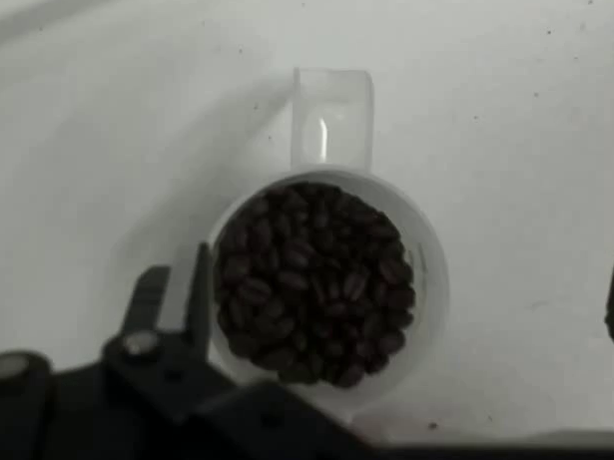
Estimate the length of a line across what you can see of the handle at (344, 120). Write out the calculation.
Real size ≈ 3.6 cm
Opposite edges: (292, 119), (374, 122)
Apparent size = √((374 - 292)² + (122 - 119)²) = 82 px
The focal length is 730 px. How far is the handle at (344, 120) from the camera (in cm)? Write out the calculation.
Depth = focal length × real size / apparent size = 730 × 3.6 / 82 = 32.0 cm
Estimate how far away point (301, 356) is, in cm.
24.4
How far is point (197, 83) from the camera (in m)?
0.321
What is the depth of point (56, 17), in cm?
31.6
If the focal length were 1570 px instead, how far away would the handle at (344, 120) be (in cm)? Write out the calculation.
Depth = focal length × real size / apparent size = 1570 × 3.6 / 82 = 68.9 cm
